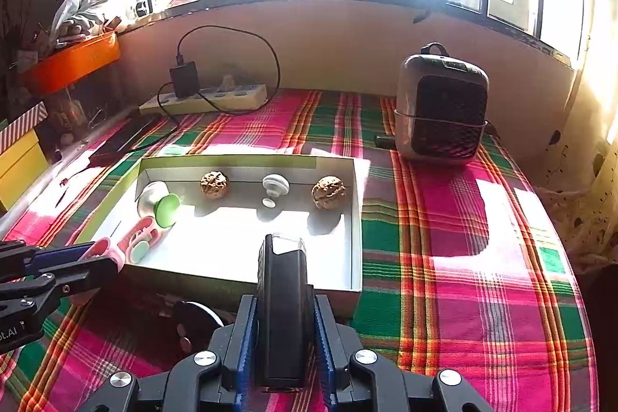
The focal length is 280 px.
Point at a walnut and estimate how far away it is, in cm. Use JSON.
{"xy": [329, 190], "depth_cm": 23.8}
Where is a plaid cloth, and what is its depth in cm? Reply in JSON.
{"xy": [471, 287], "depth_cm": 18.6}
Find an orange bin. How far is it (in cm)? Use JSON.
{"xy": [102, 45], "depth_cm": 40.6}
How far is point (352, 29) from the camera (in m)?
0.40
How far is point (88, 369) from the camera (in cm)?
15.9
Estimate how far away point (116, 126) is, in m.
0.50
